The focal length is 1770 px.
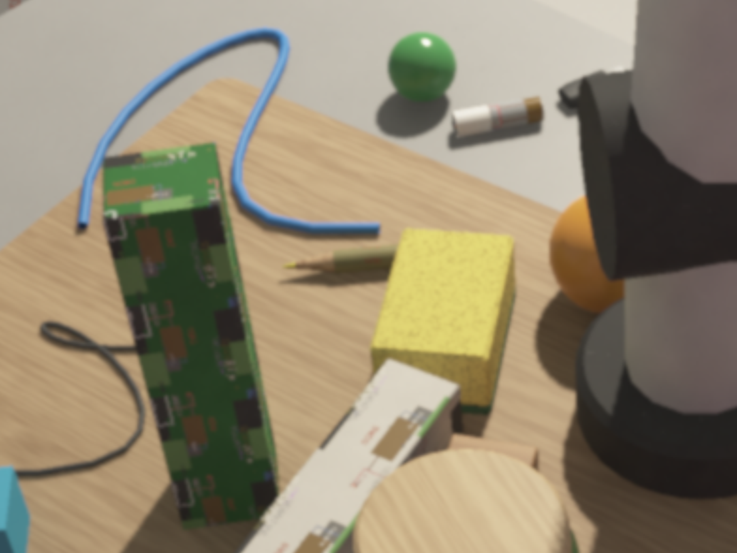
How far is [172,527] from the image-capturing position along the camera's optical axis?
2.646 feet

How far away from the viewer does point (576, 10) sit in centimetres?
260.5

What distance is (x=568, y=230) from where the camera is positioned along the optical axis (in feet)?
2.791

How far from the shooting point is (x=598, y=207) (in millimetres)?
726

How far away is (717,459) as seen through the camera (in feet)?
2.510

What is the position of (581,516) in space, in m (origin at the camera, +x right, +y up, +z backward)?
(0.095, -0.107, -0.788)

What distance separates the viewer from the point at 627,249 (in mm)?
693

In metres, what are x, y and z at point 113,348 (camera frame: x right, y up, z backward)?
(-0.128, -0.036, -0.890)

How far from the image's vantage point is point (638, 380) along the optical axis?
79.0 cm

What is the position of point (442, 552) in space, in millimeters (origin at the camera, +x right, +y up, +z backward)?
(26, -94, -609)

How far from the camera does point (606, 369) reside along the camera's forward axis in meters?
0.803

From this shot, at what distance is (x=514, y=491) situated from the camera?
2.049 ft
